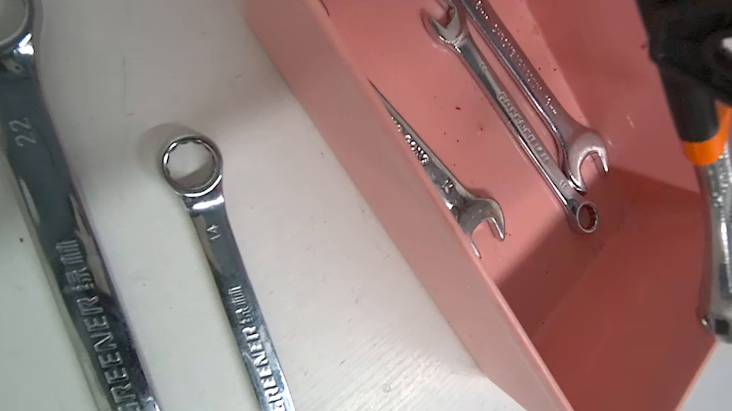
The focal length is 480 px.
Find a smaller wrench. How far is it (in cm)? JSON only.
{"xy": [450, 33], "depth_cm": 24.1}
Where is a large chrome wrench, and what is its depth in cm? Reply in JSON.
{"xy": [5, 84], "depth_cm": 15.7}
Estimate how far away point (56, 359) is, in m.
0.16
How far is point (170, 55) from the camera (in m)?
0.18
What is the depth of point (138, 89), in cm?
17.8
